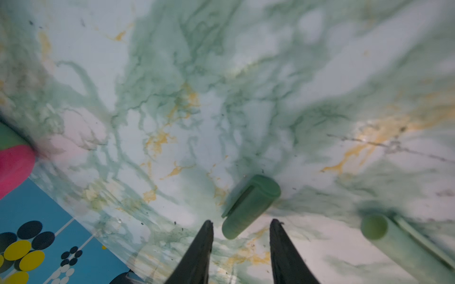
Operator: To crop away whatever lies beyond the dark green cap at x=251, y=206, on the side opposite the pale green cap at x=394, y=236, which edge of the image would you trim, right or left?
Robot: left
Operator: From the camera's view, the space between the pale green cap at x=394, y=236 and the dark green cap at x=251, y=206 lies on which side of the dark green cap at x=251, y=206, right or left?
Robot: right
